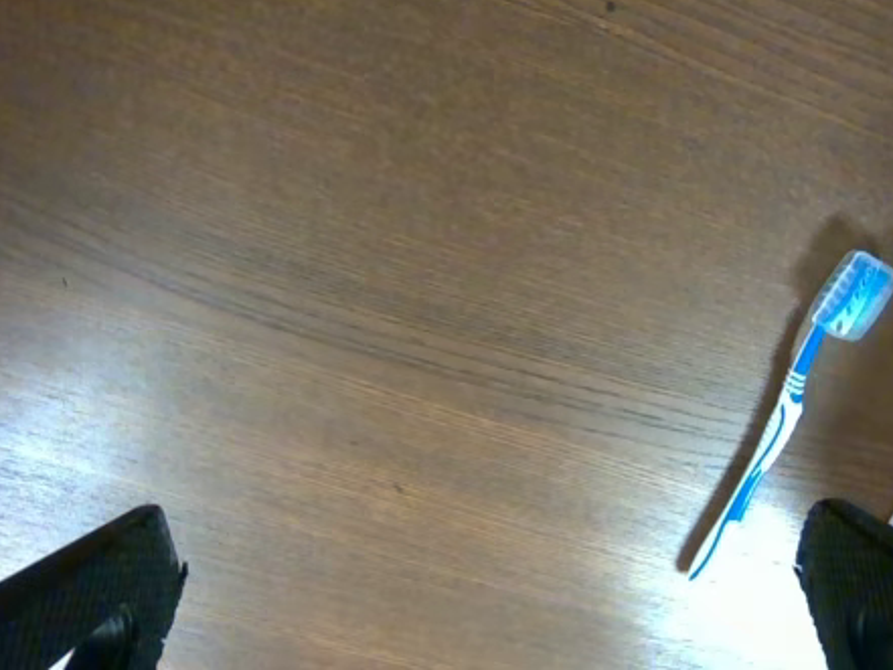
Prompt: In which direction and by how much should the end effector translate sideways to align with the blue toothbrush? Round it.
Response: 6 in to the right, roughly.

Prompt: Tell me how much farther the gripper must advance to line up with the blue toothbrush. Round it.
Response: Close to 7 in.

